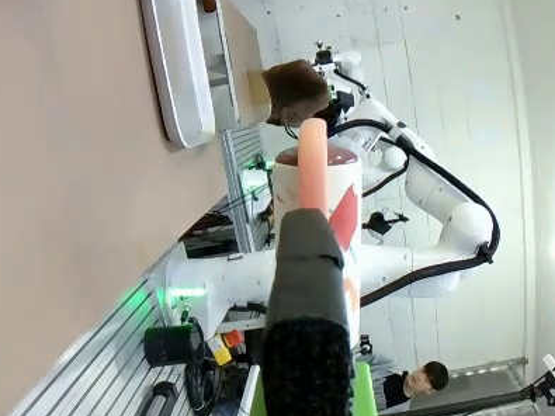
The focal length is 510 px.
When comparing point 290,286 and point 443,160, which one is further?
point 443,160

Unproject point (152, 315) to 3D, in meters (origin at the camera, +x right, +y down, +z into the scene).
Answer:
(-0.256, 0.214, 0.993)

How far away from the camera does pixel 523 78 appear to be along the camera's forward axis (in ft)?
10.90

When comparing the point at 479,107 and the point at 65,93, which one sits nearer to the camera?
the point at 65,93

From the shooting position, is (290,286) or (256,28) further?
(256,28)

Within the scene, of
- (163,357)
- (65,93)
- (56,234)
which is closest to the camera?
(56,234)

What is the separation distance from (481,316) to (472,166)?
48.22 inches

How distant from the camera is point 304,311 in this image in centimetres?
10.4

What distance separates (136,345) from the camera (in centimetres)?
90.1

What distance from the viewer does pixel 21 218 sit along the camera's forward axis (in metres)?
0.40

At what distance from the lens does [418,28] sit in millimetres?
3453

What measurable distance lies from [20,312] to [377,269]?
2.604 feet

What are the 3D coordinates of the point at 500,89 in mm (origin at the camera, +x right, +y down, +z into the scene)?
(1635, -917, 3456)

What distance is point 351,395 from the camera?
10.4cm

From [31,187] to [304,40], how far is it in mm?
3396

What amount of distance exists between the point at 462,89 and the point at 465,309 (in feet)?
5.67

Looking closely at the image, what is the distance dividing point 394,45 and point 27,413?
11.430 feet

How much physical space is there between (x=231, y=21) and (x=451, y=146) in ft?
6.43

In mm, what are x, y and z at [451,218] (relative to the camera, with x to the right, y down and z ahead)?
(389, 18, 1089)

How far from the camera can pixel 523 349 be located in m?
3.81

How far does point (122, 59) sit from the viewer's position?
2.210 feet

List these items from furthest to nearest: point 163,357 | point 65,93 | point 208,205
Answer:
point 208,205 → point 163,357 → point 65,93

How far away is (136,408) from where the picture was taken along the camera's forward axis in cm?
82.8
